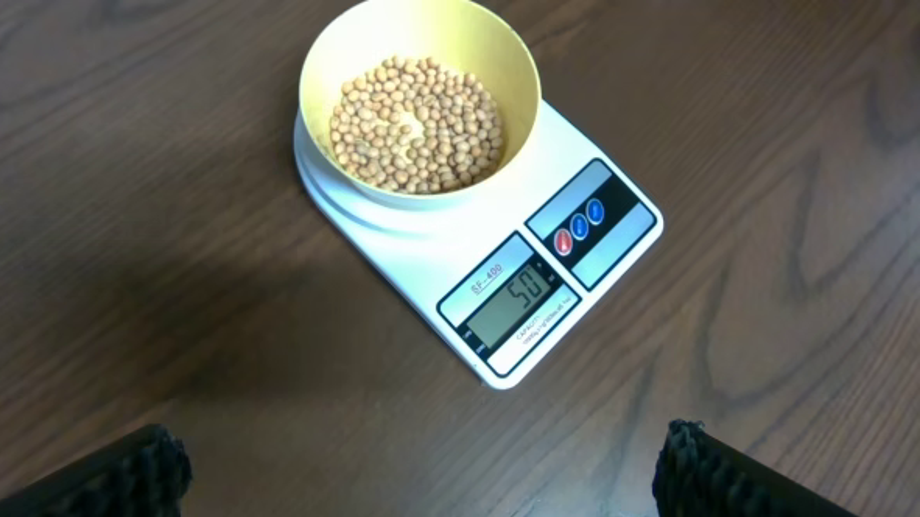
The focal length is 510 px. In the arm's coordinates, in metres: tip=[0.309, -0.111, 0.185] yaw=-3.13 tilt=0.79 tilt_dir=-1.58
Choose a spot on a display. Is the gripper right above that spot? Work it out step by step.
Display: at (520, 295)
Spot straight below the gripper: (412, 458)
Error right in the picture ≈ 0.060 m
Error up in the picture ≈ 0.087 m
Picture right, in the arm's axes = (cos(yaw), sin(yaw)) = (cos(-3.13), sin(-3.13)) = (-1.000, -0.012)
Picture up, in the arm's axes = (-sin(yaw), cos(yaw)) = (0.012, -1.000)
Move = error right * picture right + error up * picture up = 0.060 * (-1.000, -0.012) + 0.087 * (0.012, -1.000) = (-0.059, -0.088) m
Goal = tip + move = (0.309, -0.111) + (-0.059, -0.088) = (0.250, -0.199) m
Distance to move = sqrt((-0.059)^2 + (-0.088)^2) = 0.106 m
Lined up (within 0.02 m)? 0.106 >= 0.02, so no
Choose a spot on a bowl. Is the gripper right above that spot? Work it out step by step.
Bowl: at (450, 30)
Spot straight below the gripper: (412, 458)
Error right in the picture ≈ 0.018 m
Error up in the picture ≈ 0.231 m
Picture right, in the arm's axes = (cos(yaw), sin(yaw)) = (cos(-3.13), sin(-3.13)) = (-1.000, -0.012)
Picture up, in the arm's axes = (-sin(yaw), cos(yaw)) = (0.012, -1.000)
Move = error right * picture right + error up * picture up = 0.018 * (-1.000, -0.012) + 0.231 * (0.012, -1.000) = (-0.015, -0.231) m
Goal = tip + move = (0.309, -0.111) + (-0.015, -0.231) = (0.294, -0.342) m
Distance to move = sqrt((-0.015)^2 + (-0.231)^2) = 0.231 m
Lined up (within 0.02 m)? 0.231 >= 0.02, so no
